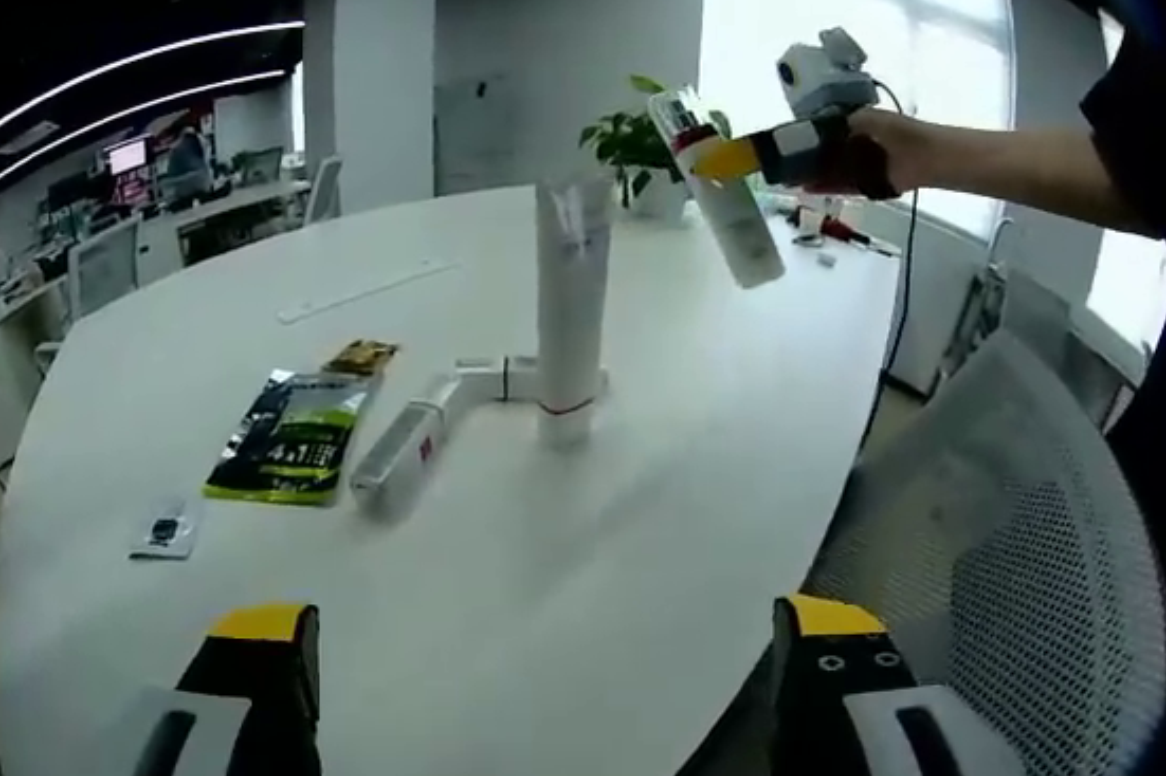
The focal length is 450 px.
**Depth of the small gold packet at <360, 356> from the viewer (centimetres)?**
41.1 centimetres

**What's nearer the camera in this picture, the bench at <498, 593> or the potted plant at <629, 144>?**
the bench

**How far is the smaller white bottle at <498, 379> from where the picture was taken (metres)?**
0.351 metres

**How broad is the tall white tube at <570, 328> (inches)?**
1.6 inches

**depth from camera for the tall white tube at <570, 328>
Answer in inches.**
10.4 inches

